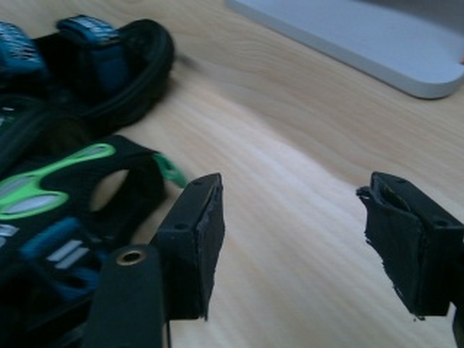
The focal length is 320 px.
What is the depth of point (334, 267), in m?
0.160
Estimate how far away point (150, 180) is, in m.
0.183
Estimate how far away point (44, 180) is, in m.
0.140
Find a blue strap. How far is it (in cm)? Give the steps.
Position in the image: (89, 32)
Opposite edges: (88, 55), (117, 34)
Size in the image = sqrt((117 - 88)**2 + (55 - 34)**2) = 36 px
Actual size ~ 2.3 cm
Depth = focal length * actual size / size in the image = 320 * 2.3 / 36 = 20.4 cm
